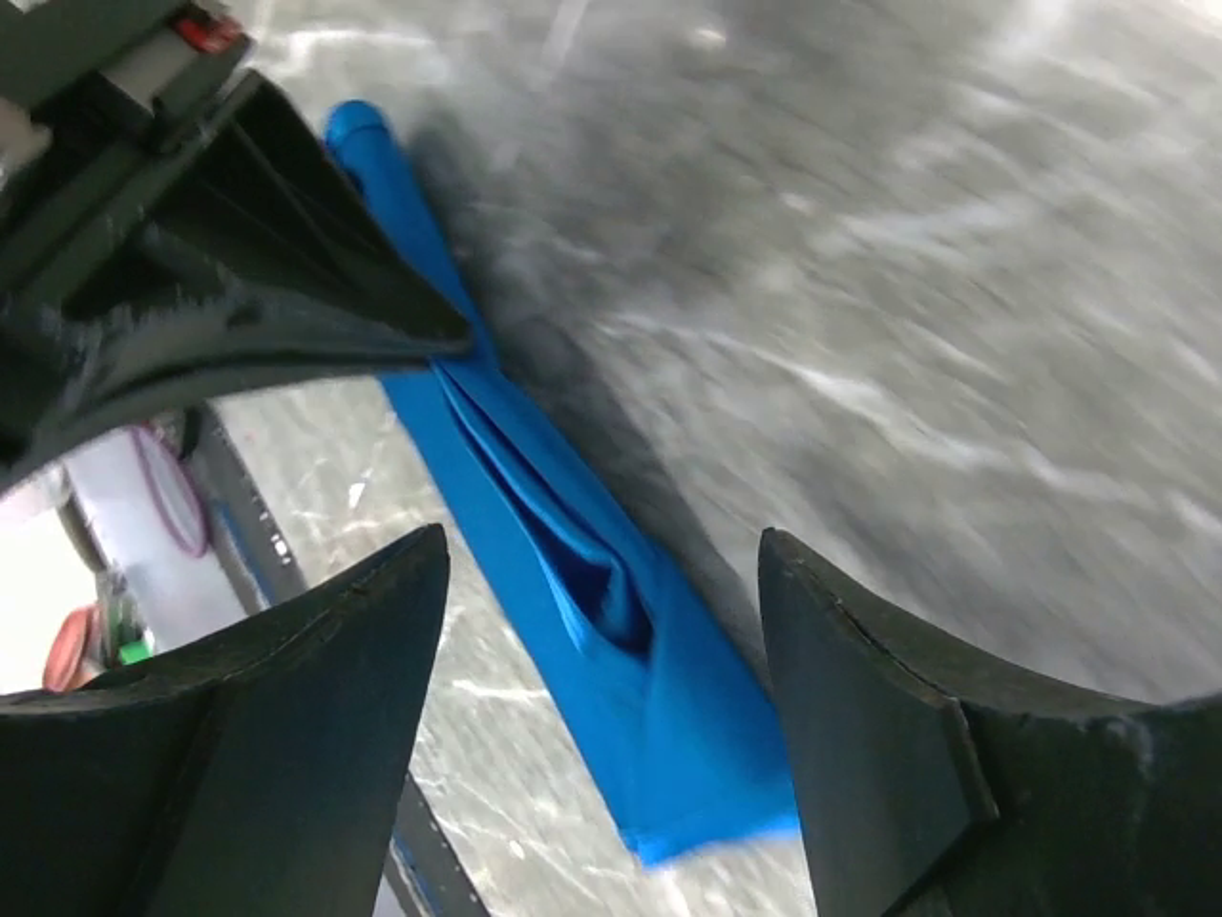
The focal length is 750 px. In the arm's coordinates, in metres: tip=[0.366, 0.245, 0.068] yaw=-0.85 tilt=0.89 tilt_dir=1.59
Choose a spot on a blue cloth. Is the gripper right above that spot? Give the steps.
Blue cloth: pixel (673, 725)
Where the gripper would land: (753, 475)
Gap right in the picture ≈ -0.004 m
Gap up in the picture ≈ -0.063 m
Picture right, in the arm's axes = (cos(yaw), sin(yaw)) = (cos(-0.85), sin(-0.85)) = (0.660, -0.751)
Picture up, in the arm's axes = (-sin(yaw), cos(yaw)) = (0.751, 0.660)
Move = gap right * picture right + gap up * picture up = -0.004 * (0.660, -0.751) + (-0.063) * (0.751, 0.660) = (-0.050, -0.039) m
Target = tip + move = (0.366, 0.245) + (-0.050, -0.039) = (0.316, 0.206) m
Distance to move = sqrt((-0.050)^2 + (-0.039)^2) = 0.063 m
Lined up (within 0.02 m)? 0.063 >= 0.02, so no
